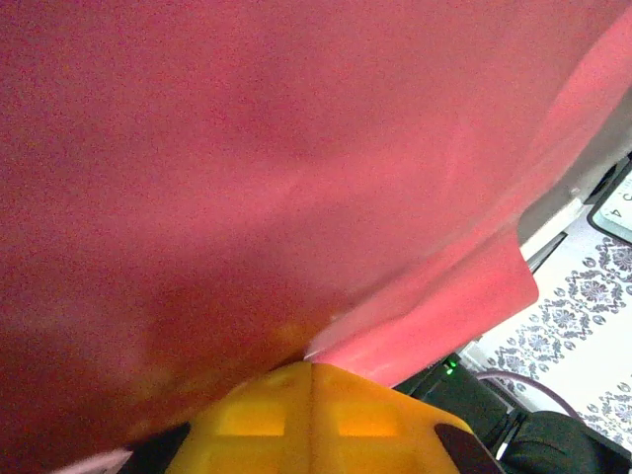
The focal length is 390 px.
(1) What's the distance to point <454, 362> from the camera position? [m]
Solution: 0.33 meters
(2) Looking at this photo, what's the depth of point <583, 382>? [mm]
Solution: 549 millimeters
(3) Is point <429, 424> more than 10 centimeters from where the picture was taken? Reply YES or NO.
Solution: NO
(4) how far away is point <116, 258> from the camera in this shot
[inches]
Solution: 2 inches
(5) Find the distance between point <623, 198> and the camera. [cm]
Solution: 35 centimeters
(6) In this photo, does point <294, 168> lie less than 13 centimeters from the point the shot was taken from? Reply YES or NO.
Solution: YES
